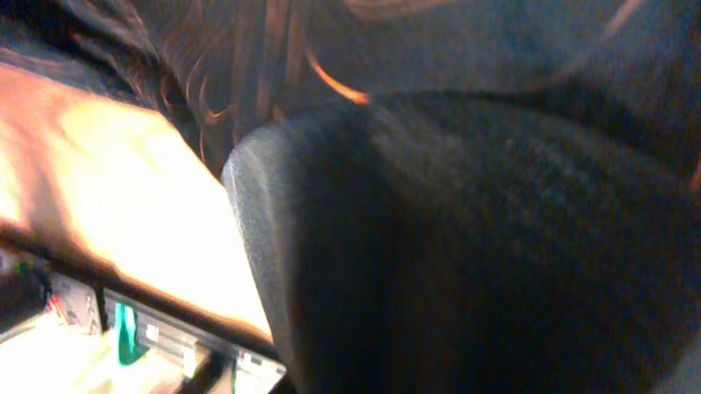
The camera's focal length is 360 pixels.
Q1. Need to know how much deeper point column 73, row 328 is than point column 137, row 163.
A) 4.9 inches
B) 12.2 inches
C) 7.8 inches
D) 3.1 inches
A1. D) 3.1 inches

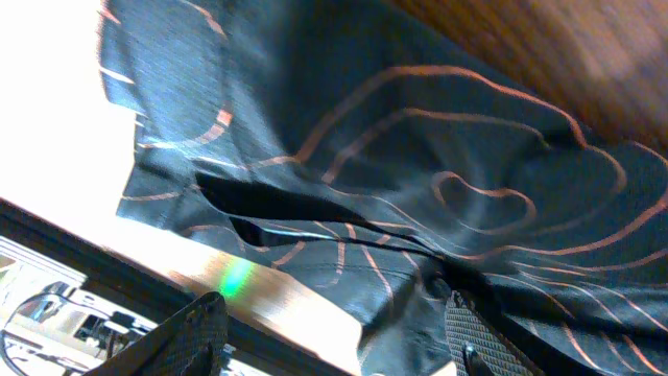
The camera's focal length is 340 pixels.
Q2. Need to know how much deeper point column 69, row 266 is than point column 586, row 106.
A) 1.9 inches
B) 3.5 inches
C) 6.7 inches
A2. C) 6.7 inches

